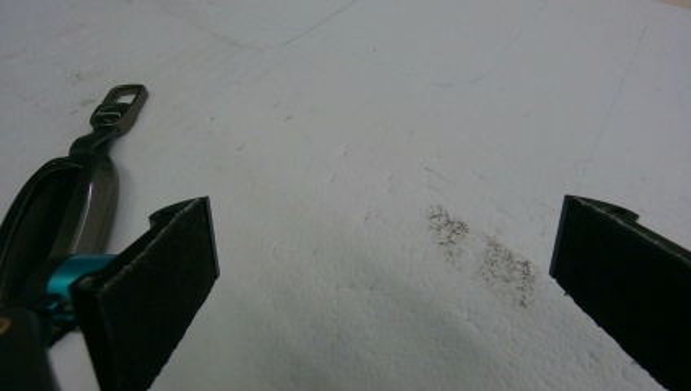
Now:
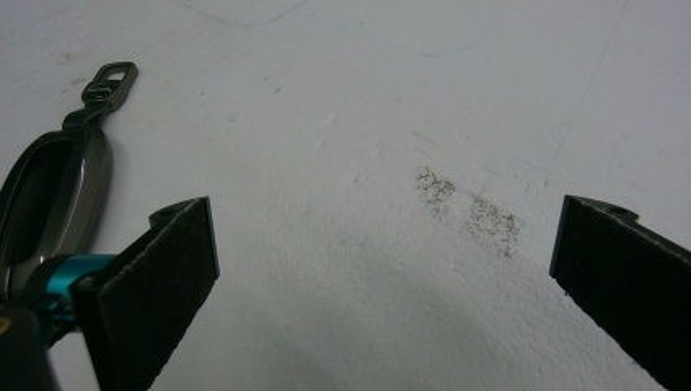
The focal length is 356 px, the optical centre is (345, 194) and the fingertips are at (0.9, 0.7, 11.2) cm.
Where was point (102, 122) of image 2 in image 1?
[109, 148]
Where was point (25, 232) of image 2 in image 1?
[26, 263]
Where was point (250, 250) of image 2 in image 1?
[255, 281]
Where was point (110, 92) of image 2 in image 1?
[118, 116]
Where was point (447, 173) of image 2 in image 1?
[460, 213]
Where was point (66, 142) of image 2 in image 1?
[72, 169]
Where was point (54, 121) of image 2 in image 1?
[62, 144]
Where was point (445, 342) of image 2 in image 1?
out of view
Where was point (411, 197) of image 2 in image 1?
[423, 238]
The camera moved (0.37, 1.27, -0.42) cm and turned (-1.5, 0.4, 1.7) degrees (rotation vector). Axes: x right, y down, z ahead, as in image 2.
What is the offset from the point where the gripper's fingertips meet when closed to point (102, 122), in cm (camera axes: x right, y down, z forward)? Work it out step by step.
In image 1: (109, 148)
Lens distortion: small
With the camera's turn undone = (109, 148) rotated by (1.5, -0.4, -1.7) degrees = (103, 145)
Shift in y = 145 − 122 = 23 px
Pixels from centre = 145 − 194 = -49 px
Depth = (focal length × move down − pixels from centre × move ahead) / shift = (356 × 1.27 − (-49) × (-0.42)) / 23 = (452.12 − 20.58) / 23 = 431.54 / 23 = 18.8 cm
Right of the camera = (x − centre x) × depth / focal length = (102 − 345) × 18.8 / 356 = -12.8 cm
Down from the camera = (y − centre y) × depth / focal length = (122 − 194) × 18.8 / 356 = -3.8 cm
Offset = (right, down, depth) − fingertips = (-12.8, -3.8, 18.8) − (0.9, 0.7, 11.2) = (-13.7, -4.5, 7.6) cm
Between the fingers? no
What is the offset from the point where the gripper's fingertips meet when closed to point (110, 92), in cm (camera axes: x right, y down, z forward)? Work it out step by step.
In image 1: (118, 116)
Lens distortion: small
With the camera's turn undone = (118, 116) rotated by (1.5, -0.4, -1.7) degrees = (111, 113)
Shift in y = 113 − 92 = 21 px
Pixels from centre = 113 − 194 = -81 px
Depth = (focal length × move down − pixels from centre × move ahead) / shift = (356 × 1.27 − (-81) × (-0.42)) / 21 = (452.12 − 34.02) / 21 = 418.1 / 21 = 19.9 cm
Right of the camera ≈ -13.3 cm
Down from the camera ≈ -5.8 cm
Offset = (right, down, depth) − fingertips = (-13.3, -5.8, 19.9) − (0.9, 0.7, 11.2) = (-14.2, -6.5, 8.7) cm
Between the fingers? no
